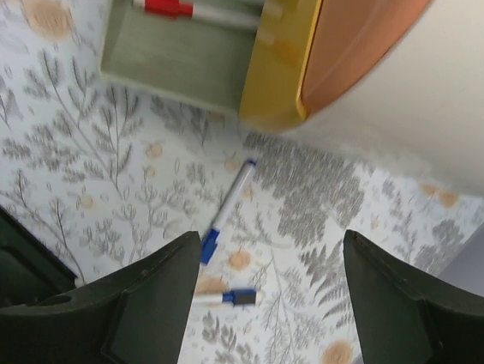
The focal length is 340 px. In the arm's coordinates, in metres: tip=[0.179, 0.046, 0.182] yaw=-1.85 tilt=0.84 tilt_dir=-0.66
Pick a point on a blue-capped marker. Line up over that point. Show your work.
Blue-capped marker: pixel (246, 172)
Going straight down, the gripper lands at: (203, 196)
Gap right in the picture ≈ 0.040 m
Gap up in the picture ≈ 0.021 m
Picture right, in the arm's axes = (cos(yaw), sin(yaw)) = (cos(-1.85), sin(-1.85)) = (-0.276, -0.961)
Picture up, in the arm's axes = (-sin(yaw), cos(yaw)) = (0.961, -0.276)
Move = gap right · picture right + gap up · picture up = 0.040 · (-0.276, -0.961) + 0.021 · (0.961, -0.276) = (0.009, -0.044) m
New position = tip + move = (0.179, 0.046) + (0.009, -0.044) = (0.188, 0.002) m
Distance to move = √(0.009² + (-0.044)²) = 0.045 m
Lined up to begin with (within 0.02 m)? 0.045 ≥ 0.02, so no
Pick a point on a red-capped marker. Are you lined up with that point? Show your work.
Red-capped marker: pixel (158, 3)
Going straight down, the gripper lands at: (203, 196)
Gap right in the picture ≈ -0.036 m
Gap up in the picture ≈ 0.147 m
Picture right, in the arm's axes = (cos(yaw), sin(yaw)) = (cos(-1.85), sin(-1.85)) = (-0.276, -0.961)
Picture up, in the arm's axes = (-sin(yaw), cos(yaw)) = (0.961, -0.276)
Move = gap right · picture right + gap up · picture up = -0.036 · (-0.276, -0.961) + 0.147 · (0.961, -0.276) = (0.151, -0.006) m
New position = tip + move = (0.179, 0.046) + (0.151, -0.006) = (0.330, 0.040) m
Distance to move = √(0.151² + (-0.006)²) = 0.151 m
Lined up (within 0.02 m)? 0.151 ≥ 0.02, so no
